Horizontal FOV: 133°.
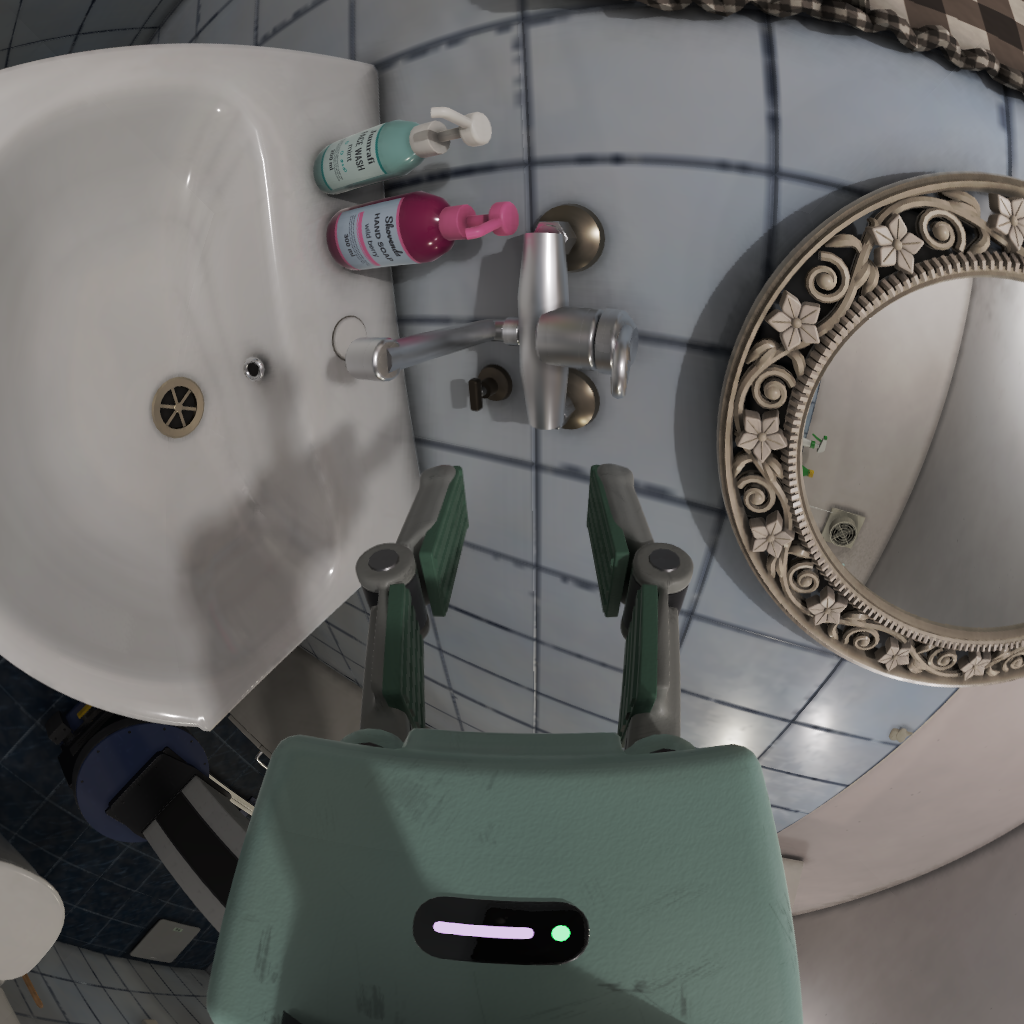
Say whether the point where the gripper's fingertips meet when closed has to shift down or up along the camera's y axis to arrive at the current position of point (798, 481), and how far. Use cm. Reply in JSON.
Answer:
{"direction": "up", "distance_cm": 2.7}

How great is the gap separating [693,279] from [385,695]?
1.142 ft

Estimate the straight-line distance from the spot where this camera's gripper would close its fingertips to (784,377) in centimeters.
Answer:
25.3

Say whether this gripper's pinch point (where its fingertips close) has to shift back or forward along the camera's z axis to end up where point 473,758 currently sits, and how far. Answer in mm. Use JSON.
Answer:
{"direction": "back", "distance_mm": 84}

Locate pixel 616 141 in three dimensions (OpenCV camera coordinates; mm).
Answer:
(82, -289, 252)

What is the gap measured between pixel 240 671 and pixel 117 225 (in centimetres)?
42.8

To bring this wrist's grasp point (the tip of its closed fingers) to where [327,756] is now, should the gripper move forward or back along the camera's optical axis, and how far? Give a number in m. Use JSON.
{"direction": "back", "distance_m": 0.086}

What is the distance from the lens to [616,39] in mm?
193

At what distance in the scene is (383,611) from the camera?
0.300ft

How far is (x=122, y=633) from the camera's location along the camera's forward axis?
0.264 meters

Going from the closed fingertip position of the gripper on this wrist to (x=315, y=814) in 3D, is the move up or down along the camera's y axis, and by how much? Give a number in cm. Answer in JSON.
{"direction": "down", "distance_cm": 3.6}

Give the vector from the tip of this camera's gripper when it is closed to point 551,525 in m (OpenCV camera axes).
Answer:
(0.041, 0.013, 0.367)

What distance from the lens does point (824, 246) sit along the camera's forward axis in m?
0.209

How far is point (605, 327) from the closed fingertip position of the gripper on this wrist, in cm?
19.6

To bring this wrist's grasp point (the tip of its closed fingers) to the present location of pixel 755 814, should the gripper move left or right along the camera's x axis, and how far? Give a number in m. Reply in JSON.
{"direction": "right", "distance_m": 0.026}

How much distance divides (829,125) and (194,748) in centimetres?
158.1

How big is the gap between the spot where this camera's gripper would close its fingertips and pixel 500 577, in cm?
47.2

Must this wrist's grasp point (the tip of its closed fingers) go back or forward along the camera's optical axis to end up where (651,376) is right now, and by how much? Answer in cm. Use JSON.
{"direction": "forward", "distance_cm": 21.8}

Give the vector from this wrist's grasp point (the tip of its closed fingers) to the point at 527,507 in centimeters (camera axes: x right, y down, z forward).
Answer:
(1.3, -0.8, 36.9)

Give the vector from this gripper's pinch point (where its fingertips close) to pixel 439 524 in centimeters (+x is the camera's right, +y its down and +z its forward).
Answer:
(-2.4, 0.1, -2.0)
